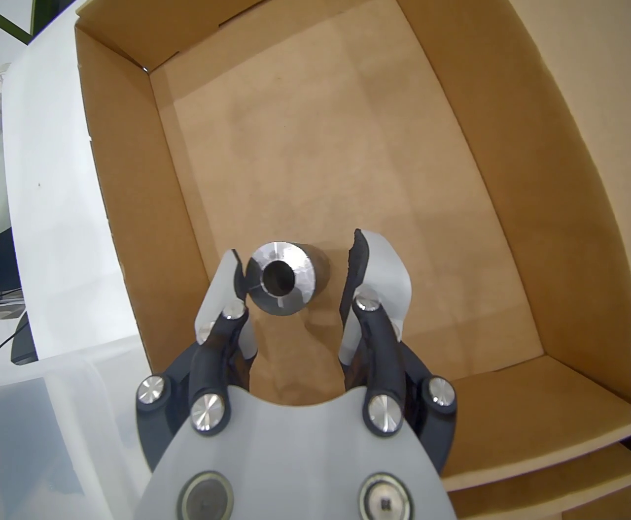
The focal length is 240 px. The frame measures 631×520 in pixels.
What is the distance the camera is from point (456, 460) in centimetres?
9.4

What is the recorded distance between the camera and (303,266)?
0.115 metres

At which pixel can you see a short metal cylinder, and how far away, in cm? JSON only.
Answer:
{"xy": [284, 282], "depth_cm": 12.6}

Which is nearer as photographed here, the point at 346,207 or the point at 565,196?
the point at 565,196

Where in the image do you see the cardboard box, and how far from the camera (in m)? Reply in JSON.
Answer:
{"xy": [518, 173], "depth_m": 0.112}

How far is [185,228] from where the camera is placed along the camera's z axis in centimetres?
17.9

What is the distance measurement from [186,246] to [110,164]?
6.7cm

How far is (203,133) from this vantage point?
0.183 m

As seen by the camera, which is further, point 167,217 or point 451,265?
point 167,217

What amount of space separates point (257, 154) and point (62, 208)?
0.716 ft

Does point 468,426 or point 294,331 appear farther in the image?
point 294,331

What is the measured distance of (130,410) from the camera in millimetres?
205

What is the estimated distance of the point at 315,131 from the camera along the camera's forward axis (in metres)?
0.163

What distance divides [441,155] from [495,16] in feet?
0.229

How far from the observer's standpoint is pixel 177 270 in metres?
0.158

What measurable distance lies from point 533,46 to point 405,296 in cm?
11.0

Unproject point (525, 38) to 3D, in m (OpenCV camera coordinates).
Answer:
(0.086, -0.083, 0.081)

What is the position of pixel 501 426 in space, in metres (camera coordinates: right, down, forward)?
(0.090, 0.082, 0.100)

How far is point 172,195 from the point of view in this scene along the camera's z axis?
17.7cm
